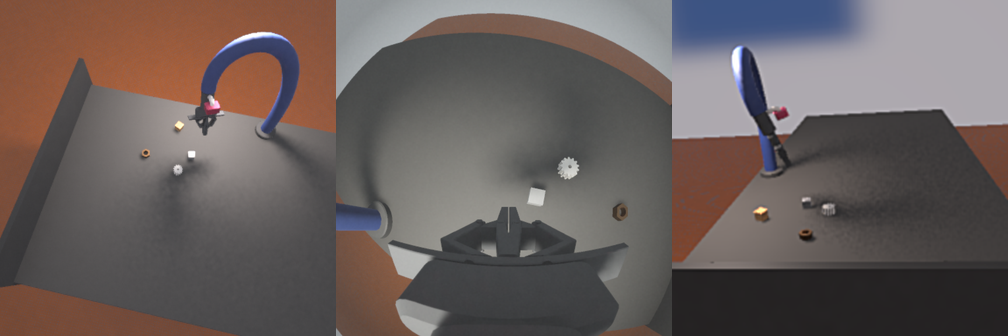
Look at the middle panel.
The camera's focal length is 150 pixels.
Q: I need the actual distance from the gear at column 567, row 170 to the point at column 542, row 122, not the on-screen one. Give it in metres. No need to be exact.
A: Roughly 0.13 metres.
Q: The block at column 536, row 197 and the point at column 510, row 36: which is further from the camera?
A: My answer is the point at column 510, row 36.
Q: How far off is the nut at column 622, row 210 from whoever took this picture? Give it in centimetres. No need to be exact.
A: The depth is 25 centimetres.
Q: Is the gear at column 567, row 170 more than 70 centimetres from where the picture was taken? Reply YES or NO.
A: NO
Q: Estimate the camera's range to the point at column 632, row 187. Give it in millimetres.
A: Roughly 268 millimetres.
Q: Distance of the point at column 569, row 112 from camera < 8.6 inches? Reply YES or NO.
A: NO
